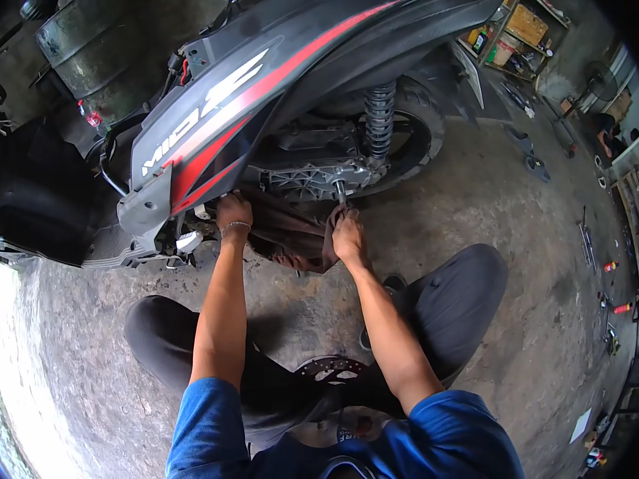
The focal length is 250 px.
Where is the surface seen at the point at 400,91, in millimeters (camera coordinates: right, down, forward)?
(162, -288, 397)

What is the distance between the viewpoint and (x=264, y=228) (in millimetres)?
565

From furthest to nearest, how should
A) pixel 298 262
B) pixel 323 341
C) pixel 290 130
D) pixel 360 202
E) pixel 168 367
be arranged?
pixel 360 202
pixel 323 341
pixel 298 262
pixel 290 130
pixel 168 367

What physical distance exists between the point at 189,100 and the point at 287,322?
2.247 ft

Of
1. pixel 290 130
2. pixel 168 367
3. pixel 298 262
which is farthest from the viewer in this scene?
pixel 298 262

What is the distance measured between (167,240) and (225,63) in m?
0.46

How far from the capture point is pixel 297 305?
0.76 meters

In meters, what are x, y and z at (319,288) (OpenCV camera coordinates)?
(0.000, 0.159, 0.783)

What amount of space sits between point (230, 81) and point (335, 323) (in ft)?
2.35

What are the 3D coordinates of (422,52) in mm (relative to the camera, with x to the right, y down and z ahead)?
(129, -227, 215)

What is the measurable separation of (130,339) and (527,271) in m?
1.37

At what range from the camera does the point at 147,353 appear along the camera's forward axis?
25.9 cm

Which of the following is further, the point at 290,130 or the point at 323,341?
the point at 323,341

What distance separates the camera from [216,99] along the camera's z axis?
0.635ft

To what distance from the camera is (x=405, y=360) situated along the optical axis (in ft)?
1.09

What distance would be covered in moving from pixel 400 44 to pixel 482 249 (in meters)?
0.35

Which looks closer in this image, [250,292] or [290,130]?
[290,130]

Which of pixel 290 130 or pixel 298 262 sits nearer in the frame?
pixel 290 130

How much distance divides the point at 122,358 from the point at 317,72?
106.1 cm

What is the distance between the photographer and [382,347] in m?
0.38

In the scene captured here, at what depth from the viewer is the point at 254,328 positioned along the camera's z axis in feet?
2.39

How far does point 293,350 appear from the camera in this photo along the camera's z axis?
717 mm

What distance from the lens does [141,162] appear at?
0.24 meters
